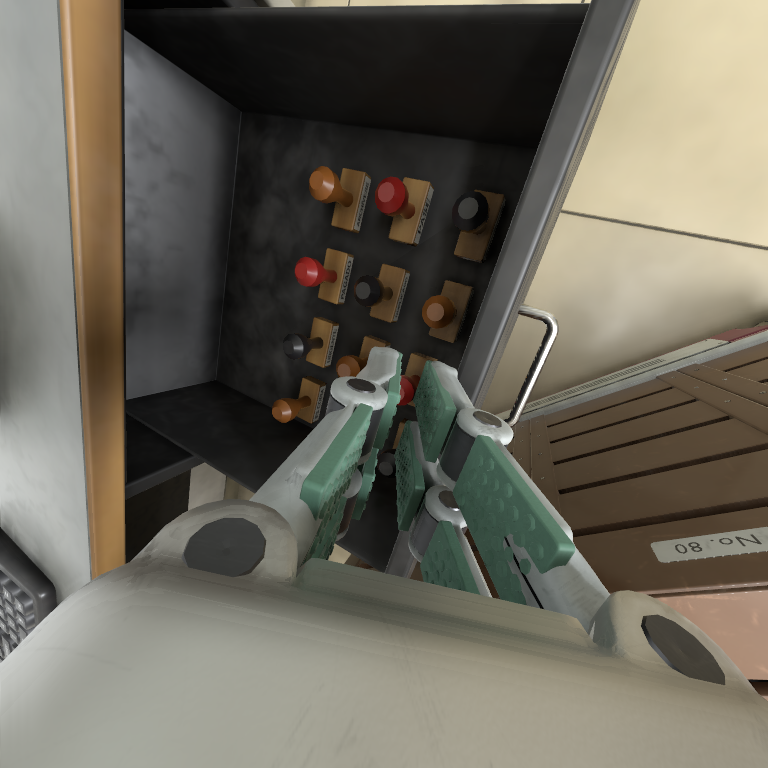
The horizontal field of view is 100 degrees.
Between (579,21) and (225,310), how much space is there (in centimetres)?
48.1

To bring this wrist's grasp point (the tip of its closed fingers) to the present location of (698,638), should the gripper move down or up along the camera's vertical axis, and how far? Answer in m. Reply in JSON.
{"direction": "down", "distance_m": 0.016}

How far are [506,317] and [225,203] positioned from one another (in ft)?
1.485

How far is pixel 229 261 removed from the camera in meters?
0.467

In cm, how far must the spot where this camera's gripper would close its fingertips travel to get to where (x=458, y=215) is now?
21.1

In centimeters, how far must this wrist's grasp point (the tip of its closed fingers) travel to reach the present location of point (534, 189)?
11.1

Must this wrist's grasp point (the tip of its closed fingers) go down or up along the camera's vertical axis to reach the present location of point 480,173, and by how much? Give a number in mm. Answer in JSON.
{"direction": "up", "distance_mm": 226}

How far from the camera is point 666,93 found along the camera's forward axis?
23.52 inches

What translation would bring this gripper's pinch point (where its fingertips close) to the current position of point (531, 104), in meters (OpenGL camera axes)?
(0.103, 0.222, -0.106)

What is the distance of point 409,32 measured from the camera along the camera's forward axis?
0.650ft

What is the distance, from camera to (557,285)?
28.75 inches

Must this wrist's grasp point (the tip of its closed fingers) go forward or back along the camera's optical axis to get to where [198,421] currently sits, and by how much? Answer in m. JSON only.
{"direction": "forward", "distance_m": 0.281}

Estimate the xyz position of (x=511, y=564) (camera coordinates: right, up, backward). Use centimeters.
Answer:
(2.4, -3.5, -6.1)

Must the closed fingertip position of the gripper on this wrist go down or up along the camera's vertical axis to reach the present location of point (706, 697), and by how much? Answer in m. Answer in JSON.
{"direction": "down", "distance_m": 0.016}

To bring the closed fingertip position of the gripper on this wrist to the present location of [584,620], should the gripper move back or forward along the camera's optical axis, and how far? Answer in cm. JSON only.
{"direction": "back", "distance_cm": 8.1}

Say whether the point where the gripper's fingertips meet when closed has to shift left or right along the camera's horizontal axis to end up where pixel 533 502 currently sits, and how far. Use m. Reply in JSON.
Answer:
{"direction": "right", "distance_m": 0.023}

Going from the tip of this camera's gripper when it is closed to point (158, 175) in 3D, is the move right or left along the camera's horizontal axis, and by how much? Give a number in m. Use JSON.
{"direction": "left", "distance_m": 0.257}

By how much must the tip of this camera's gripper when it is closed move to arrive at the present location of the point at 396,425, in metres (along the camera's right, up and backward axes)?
(0.010, -0.037, -0.283)

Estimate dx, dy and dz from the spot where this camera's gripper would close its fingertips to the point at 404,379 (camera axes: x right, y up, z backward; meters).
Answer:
(0.015, 0.021, -0.188)

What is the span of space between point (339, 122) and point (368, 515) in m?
0.436
